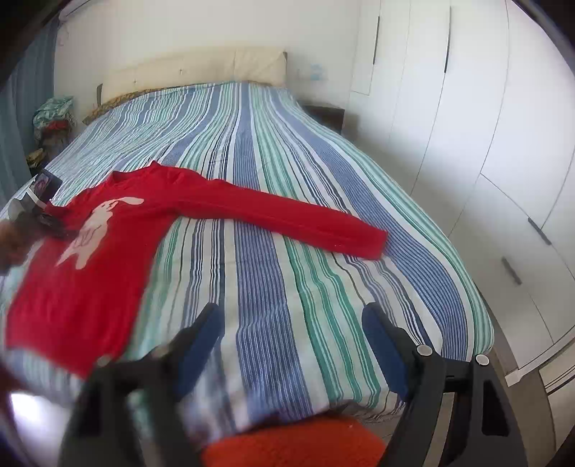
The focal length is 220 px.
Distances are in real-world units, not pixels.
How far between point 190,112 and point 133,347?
132.7 cm

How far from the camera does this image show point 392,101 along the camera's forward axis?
3.502 feet

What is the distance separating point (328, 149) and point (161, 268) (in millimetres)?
467

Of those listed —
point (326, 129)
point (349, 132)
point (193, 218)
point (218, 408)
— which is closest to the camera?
point (218, 408)

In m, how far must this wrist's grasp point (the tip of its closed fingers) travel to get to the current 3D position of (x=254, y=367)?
0.08

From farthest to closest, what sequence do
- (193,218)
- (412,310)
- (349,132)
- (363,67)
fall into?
(349,132), (363,67), (193,218), (412,310)

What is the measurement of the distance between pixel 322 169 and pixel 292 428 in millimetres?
445

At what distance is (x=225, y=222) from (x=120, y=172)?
39.6cm

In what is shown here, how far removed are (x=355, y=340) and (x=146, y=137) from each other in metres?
1.14

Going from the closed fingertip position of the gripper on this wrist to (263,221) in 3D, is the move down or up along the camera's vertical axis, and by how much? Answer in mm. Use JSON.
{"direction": "up", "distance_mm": 75}

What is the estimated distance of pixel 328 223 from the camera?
32.5 centimetres

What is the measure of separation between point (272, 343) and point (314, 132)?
67.7 cm

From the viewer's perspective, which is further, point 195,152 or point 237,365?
point 195,152

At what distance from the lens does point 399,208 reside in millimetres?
343

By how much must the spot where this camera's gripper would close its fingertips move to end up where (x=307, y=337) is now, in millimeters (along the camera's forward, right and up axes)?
(61, 15, -46)

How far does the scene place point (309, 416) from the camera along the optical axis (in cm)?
14.3

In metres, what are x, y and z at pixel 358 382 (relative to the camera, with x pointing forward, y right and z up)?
(0.156, 0.058, -0.114)

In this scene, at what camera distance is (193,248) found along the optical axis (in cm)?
28.2

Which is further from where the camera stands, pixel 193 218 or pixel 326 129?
pixel 326 129

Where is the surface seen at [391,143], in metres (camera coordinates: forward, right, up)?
(1.191, 0.644, 0.662)

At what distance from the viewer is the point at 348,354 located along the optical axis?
17.4 centimetres

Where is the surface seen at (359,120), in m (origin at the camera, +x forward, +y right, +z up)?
(1.516, 0.557, 1.028)

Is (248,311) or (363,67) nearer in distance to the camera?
(248,311)

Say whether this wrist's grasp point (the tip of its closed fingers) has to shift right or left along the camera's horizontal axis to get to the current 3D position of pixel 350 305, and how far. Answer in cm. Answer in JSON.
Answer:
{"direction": "right", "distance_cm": 6.2}

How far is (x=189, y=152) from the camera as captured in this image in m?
0.53

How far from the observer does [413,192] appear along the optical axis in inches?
42.23

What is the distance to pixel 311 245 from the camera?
30.2 centimetres
